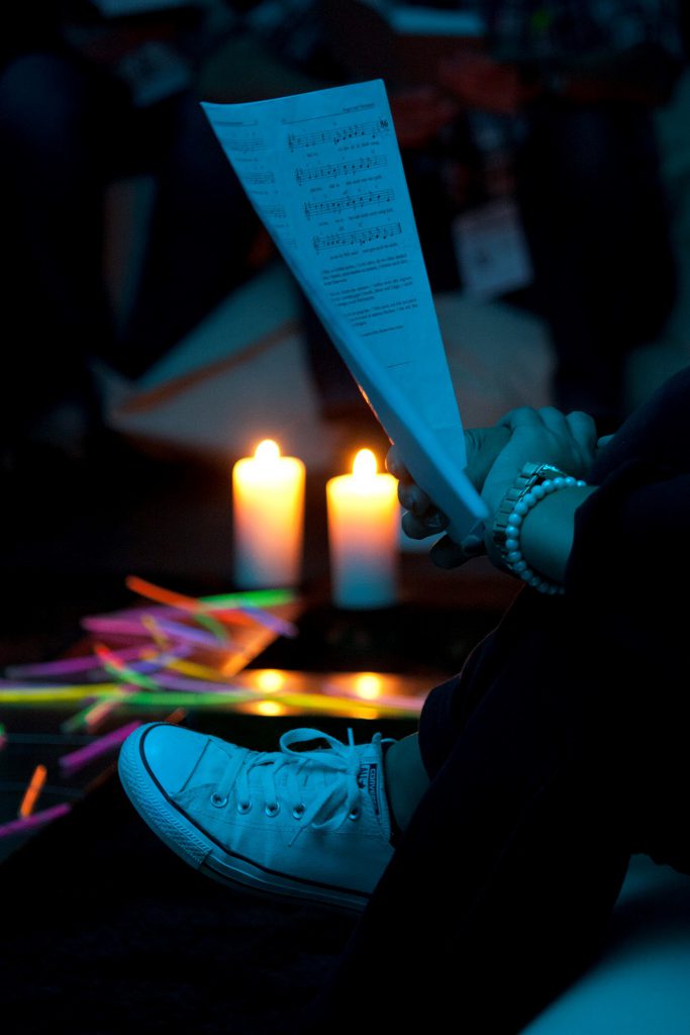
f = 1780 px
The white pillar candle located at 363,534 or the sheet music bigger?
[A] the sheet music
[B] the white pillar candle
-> A
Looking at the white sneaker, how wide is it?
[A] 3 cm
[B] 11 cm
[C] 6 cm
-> B
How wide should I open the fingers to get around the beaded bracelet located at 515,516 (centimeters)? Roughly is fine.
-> 7 cm
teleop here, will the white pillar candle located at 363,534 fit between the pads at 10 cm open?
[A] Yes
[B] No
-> A
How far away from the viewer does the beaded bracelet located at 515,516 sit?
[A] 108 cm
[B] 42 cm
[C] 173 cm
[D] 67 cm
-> A
